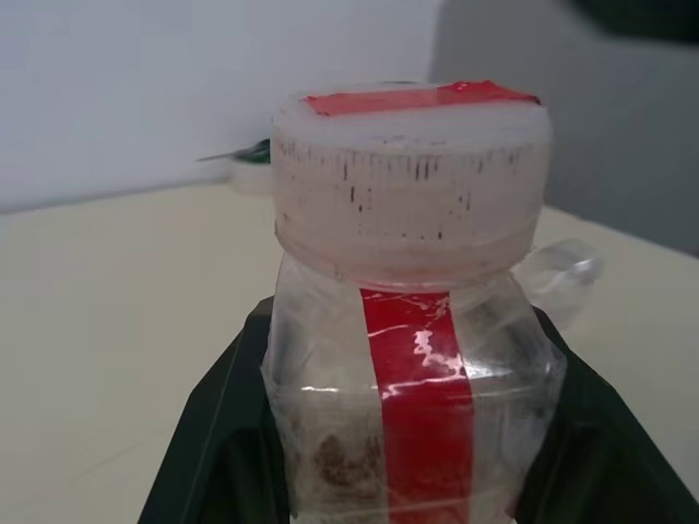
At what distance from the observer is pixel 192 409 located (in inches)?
2.44

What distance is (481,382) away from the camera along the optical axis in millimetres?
58

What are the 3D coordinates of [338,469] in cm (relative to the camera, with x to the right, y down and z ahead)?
(-0.2, 2.9, 6.1)

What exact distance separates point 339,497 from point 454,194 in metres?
0.05

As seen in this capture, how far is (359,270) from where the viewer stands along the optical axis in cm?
6.2

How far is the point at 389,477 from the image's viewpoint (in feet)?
0.20

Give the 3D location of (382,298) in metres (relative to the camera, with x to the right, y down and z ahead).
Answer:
(0.005, 0.005, 0.064)

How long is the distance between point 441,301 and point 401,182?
19 mm

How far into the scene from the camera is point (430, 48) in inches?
34.79

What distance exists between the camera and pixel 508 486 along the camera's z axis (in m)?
0.06

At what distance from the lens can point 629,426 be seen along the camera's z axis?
0.197 ft

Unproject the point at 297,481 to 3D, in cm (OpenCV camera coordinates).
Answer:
(-0.8, 3.2, 6.4)

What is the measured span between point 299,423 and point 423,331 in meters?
0.02

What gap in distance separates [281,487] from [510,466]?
0.03 metres

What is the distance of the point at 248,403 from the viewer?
0.06 m

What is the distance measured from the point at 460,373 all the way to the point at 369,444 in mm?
16

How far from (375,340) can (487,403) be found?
17 mm

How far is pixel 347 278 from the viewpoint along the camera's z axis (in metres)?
0.06
